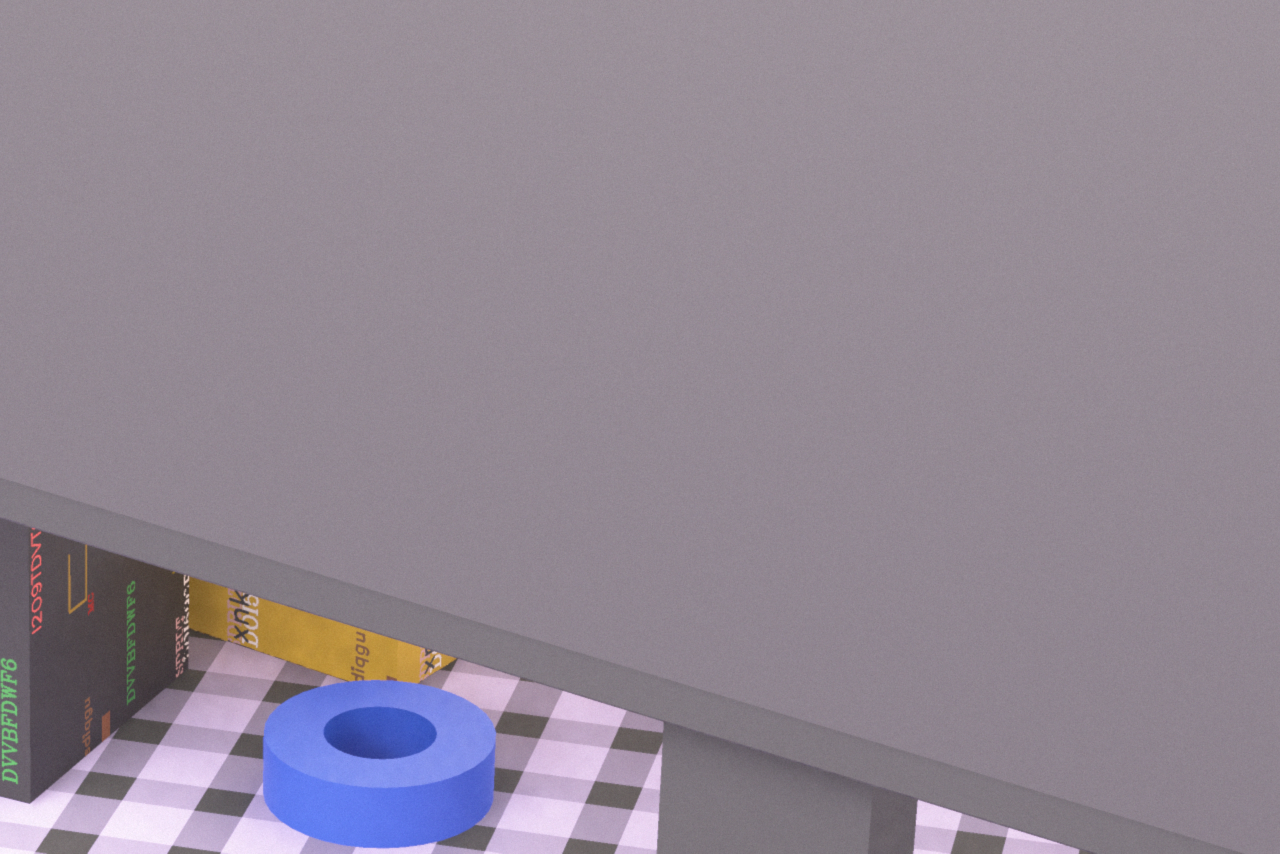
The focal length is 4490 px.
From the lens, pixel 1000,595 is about 97.7cm away.
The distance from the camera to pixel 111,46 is 105.2cm.
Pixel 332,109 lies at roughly 102.5cm from the camera.
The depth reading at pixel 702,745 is 104.4cm.
